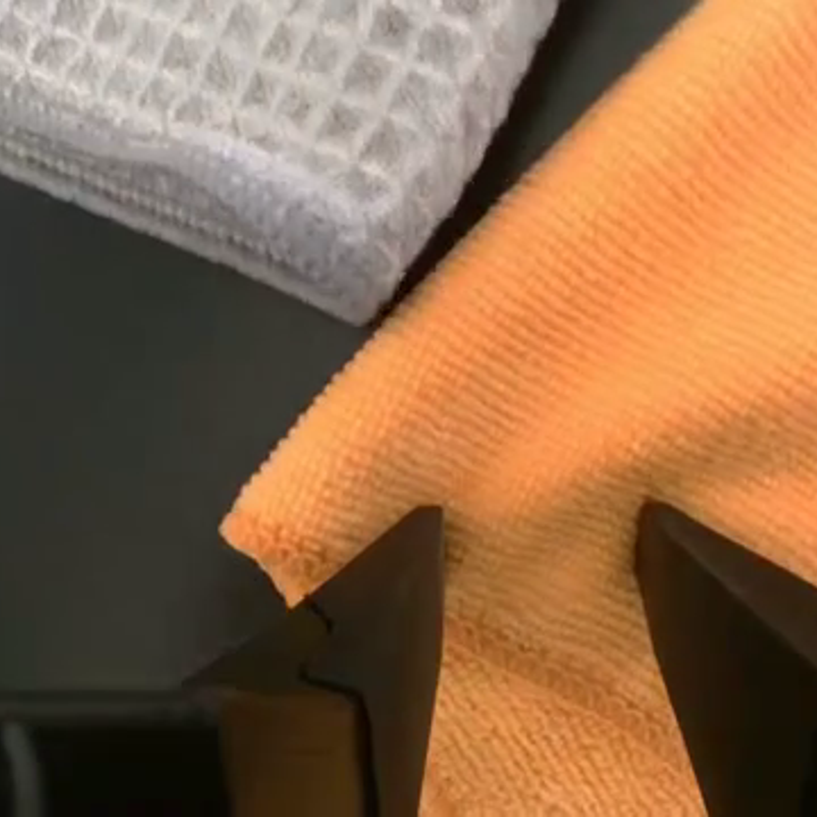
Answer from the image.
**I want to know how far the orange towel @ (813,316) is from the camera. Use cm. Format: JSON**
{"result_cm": 11}

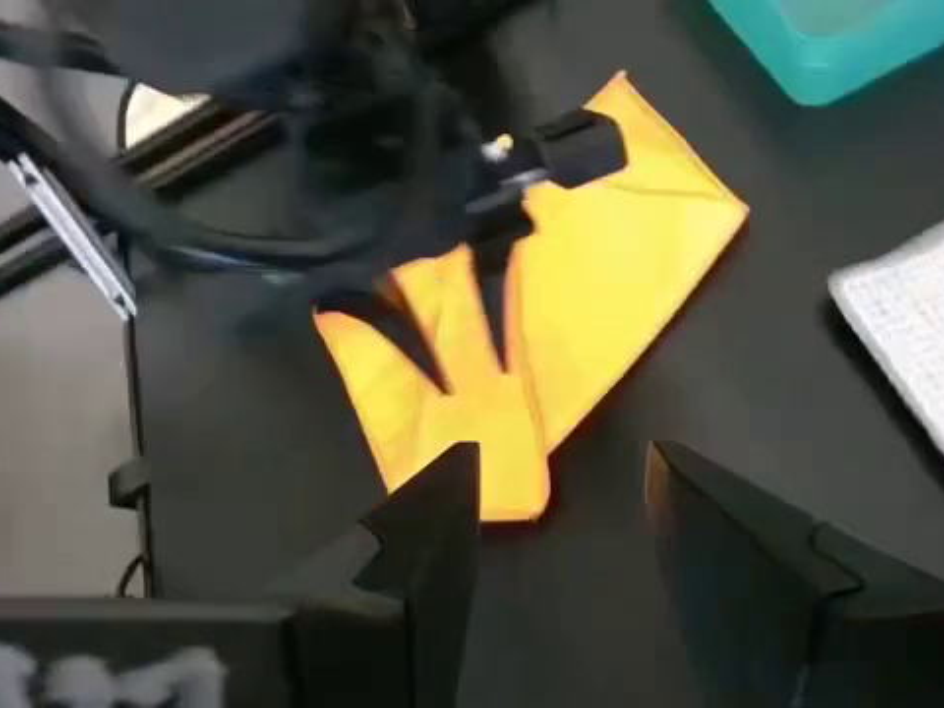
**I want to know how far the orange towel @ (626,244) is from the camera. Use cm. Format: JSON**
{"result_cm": 43}

